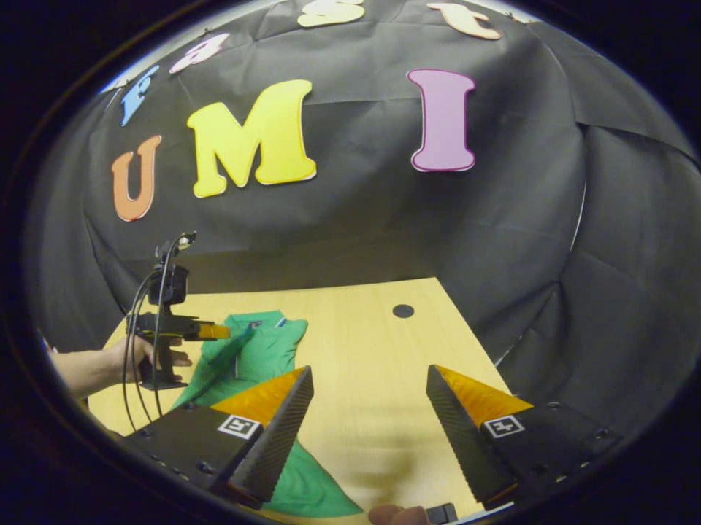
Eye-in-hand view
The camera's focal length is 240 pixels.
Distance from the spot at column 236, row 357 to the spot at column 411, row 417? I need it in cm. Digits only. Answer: 38.2
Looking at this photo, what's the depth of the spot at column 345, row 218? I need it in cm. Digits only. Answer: 55.0
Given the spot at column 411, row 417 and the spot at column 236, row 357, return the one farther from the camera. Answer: spot at column 236, row 357
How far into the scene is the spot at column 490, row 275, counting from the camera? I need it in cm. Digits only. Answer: 60.0
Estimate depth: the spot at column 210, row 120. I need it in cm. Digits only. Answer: 42.1
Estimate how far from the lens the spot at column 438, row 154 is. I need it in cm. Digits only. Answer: 44.8
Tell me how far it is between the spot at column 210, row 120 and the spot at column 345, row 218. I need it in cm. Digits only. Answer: 49.6
